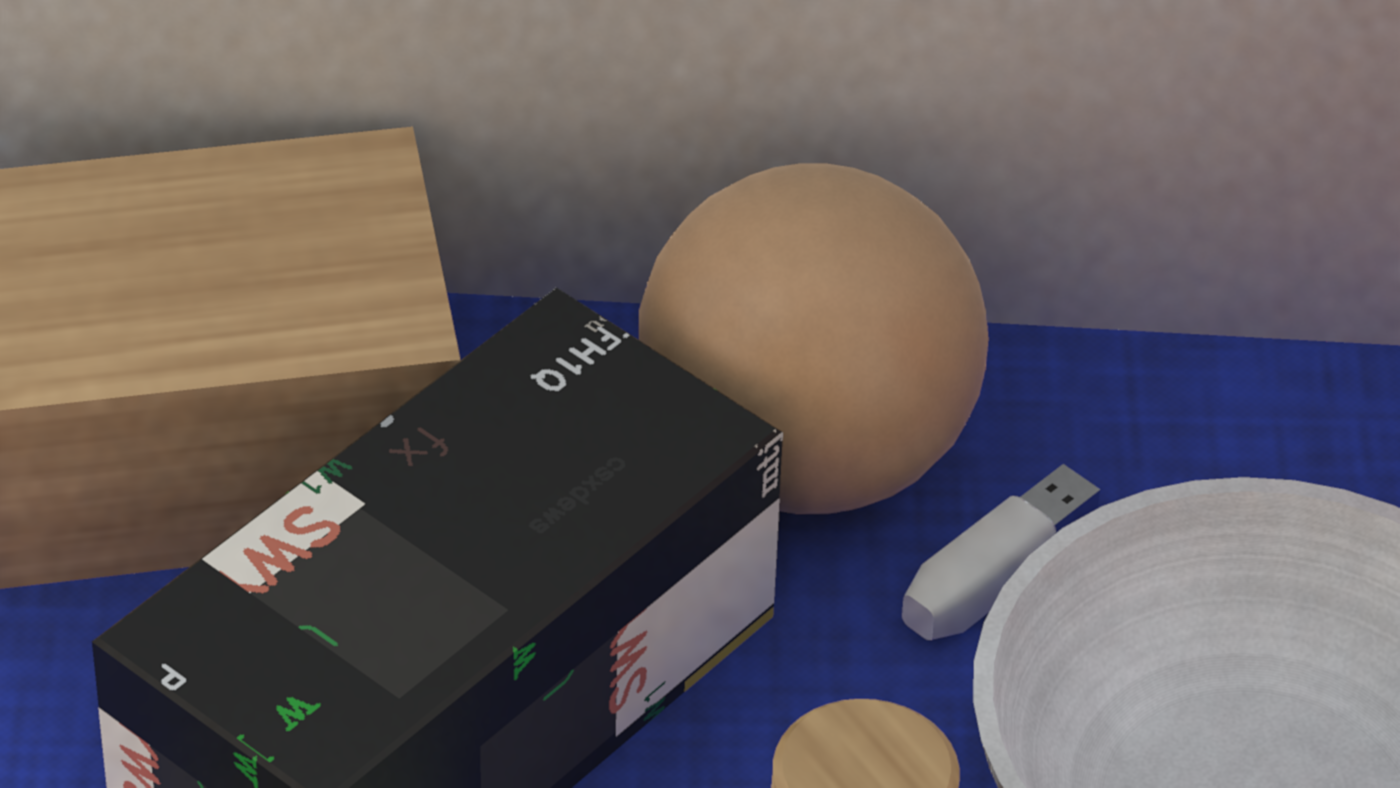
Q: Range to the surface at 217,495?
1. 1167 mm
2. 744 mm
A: 2
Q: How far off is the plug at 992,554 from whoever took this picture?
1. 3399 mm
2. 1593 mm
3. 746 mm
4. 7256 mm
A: 3
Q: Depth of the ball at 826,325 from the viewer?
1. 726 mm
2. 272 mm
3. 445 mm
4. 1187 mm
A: 1
